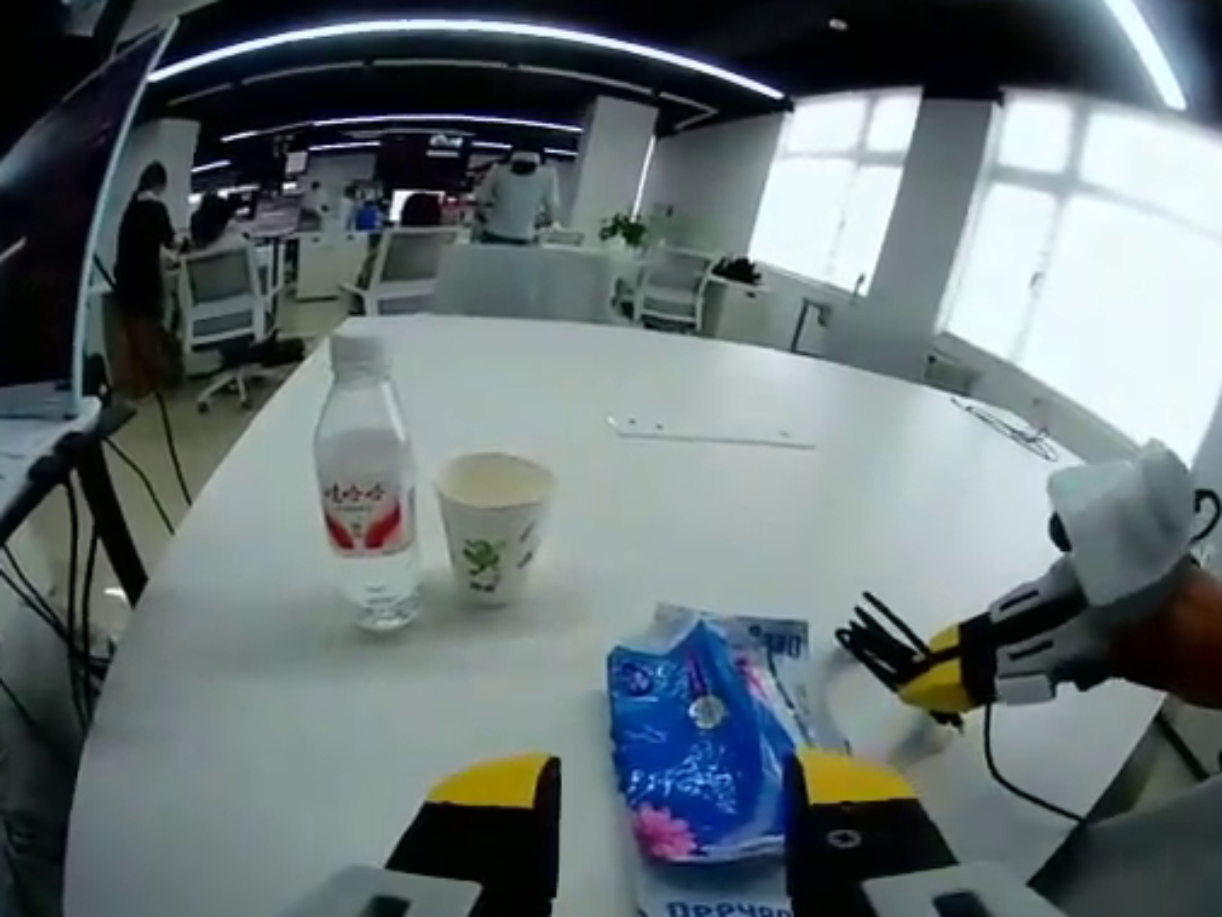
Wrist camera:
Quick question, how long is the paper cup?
Approx. 9.7 cm
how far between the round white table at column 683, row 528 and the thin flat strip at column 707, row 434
Approx. 23.5 cm
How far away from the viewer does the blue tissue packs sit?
Approx. 23.4 cm
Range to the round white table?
Approx. 44.5 cm
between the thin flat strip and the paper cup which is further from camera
The thin flat strip
